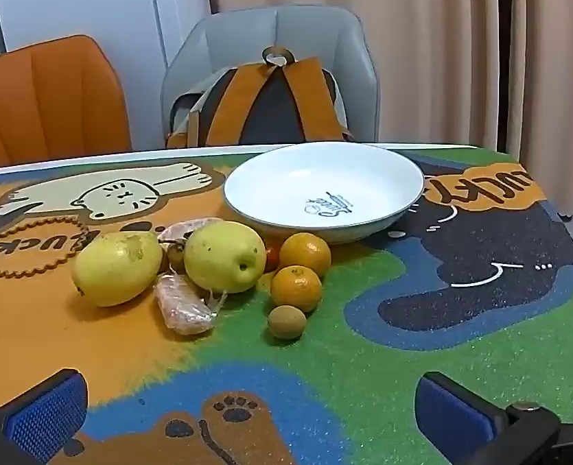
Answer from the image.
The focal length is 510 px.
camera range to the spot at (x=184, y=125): 1007 millimetres
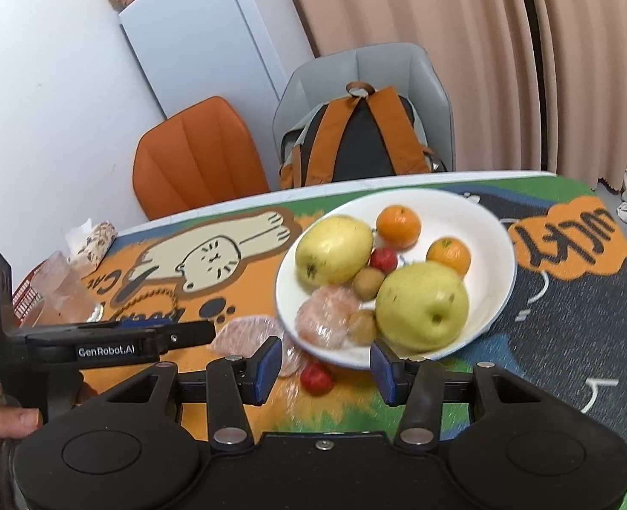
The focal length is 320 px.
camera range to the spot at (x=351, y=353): 215 millimetres
